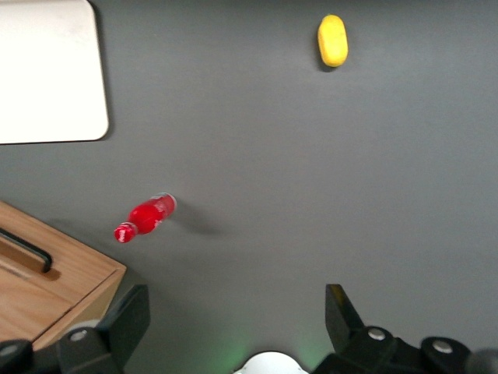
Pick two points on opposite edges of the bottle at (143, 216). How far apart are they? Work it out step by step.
Real size ≈ 5.0 cm
Edge pixels: (136, 207), (154, 228)
Size in pixels = √((154 − 136)² + (228 − 207)²) = 28 px
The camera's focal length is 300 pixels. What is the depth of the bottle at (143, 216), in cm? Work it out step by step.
Depth = focal length × real size / size in pixels = 300 × 5.0 / 28 = 53.6 cm
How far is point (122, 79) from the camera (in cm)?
58.1
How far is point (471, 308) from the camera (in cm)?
67.4
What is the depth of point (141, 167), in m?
0.62
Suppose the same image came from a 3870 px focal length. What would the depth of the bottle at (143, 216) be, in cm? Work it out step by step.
Depth = focal length × real size / size in pixels = 3870 × 5.0 / 28 = 691.1 cm
